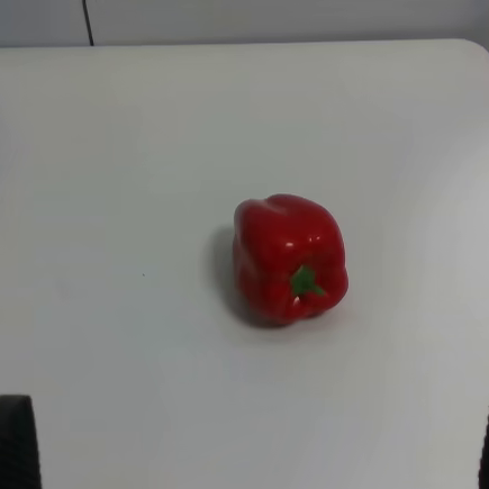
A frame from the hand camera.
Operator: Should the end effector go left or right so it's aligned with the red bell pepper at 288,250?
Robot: right
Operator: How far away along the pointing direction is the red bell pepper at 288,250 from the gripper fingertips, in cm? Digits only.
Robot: 30.3
